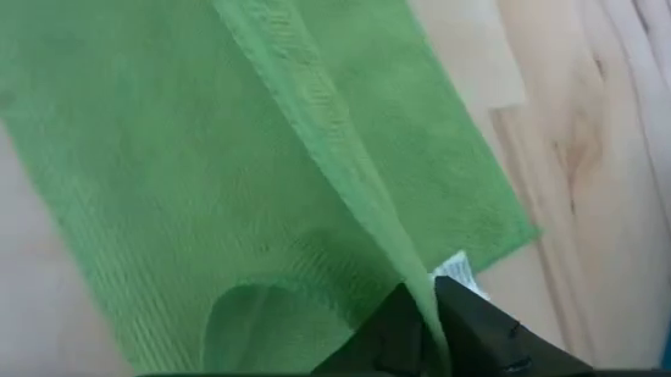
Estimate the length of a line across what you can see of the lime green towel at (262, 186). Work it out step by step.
True span ≈ 16.8 cm
Edges: (37, 186), (508, 186)
Span in the image = 508 − 37 = 471 px
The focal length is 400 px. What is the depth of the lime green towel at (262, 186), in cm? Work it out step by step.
Distance from the camera = focal length × true span / span in the image = 400 × 16.8 / 471 = 14.3 cm
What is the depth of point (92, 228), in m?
0.128
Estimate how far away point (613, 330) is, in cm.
16.8
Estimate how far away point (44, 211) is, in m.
0.126
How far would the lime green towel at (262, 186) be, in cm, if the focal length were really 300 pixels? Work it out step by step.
Distance from the camera = focal length × true span / span in the image = 300 × 16.8 / 471 = 10.7 cm
